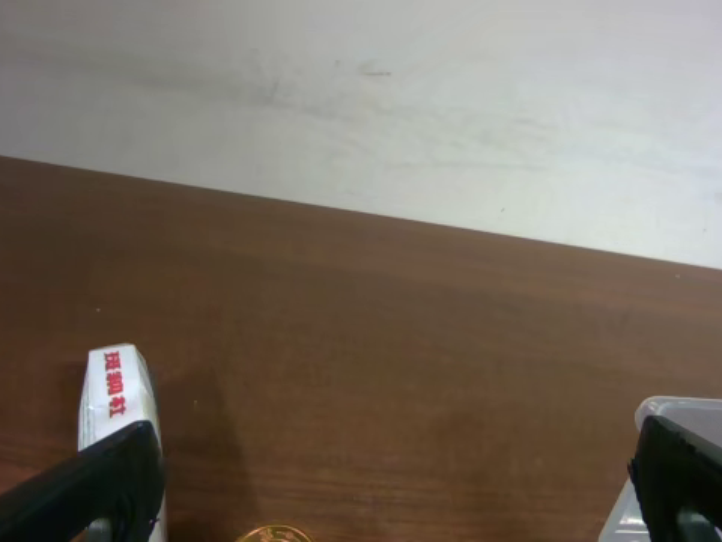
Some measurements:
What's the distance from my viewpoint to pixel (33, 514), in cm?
6.7 centimetres

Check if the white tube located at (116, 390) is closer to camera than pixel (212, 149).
yep

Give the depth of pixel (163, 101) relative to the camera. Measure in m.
0.600 metres

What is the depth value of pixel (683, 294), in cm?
54.7 centimetres

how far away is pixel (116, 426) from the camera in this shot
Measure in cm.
24.9 centimetres

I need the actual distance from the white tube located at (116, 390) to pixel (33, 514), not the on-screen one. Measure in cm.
21.9 centimetres

